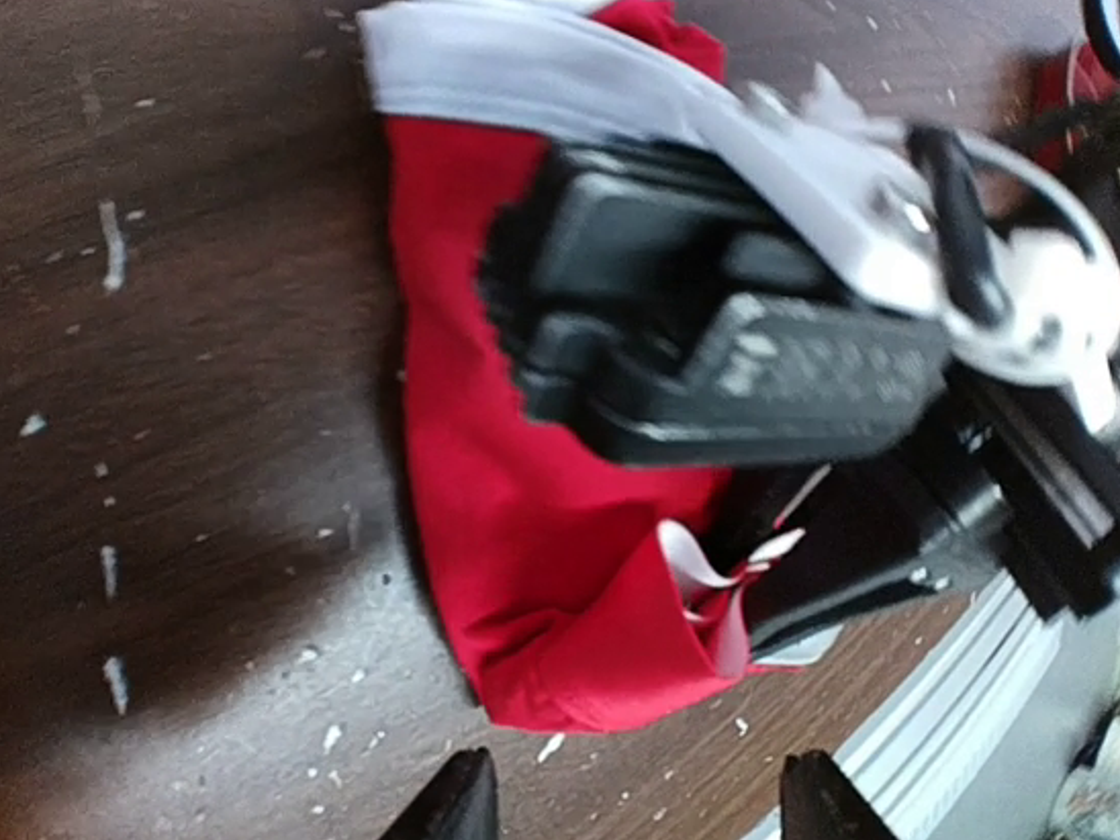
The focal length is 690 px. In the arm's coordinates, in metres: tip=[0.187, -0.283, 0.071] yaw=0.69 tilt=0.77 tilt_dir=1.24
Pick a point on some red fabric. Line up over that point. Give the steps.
Red fabric: pixel (550, 583)
Going straight down, the gripper lands at: (473, 664)
Offset right in the picture ≈ 0.015 m
Offset up in the picture ≈ 0.018 m
Picture right, in the arm's axes = (cos(yaw), sin(yaw)) = (cos(0.69), sin(0.69)) = (0.771, 0.637)
Picture up, in the arm's axes = (-sin(yaw), cos(yaw)) = (-0.637, 0.771)
Move = offset right × picture right + offset up × picture up = 0.015 × (0.771, 0.637) + 0.018 × (-0.637, 0.771) = (0.000, 0.023) m
Goal = tip + move = (0.187, -0.283) + (0.000, 0.023) = (0.187, -0.260) m
Length of the move = √(0.000² + 0.023²) = 0.023 m
Lined up to begin with (within 0.02 m)? 0.023 ≥ 0.02, so no
